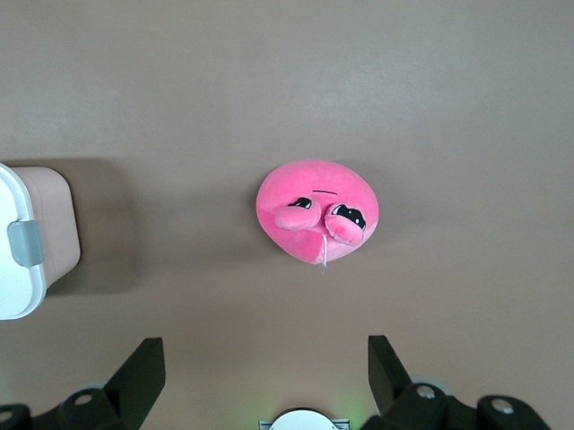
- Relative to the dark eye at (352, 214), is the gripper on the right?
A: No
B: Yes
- A
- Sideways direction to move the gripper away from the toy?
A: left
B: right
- A
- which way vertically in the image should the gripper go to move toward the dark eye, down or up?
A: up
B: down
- A
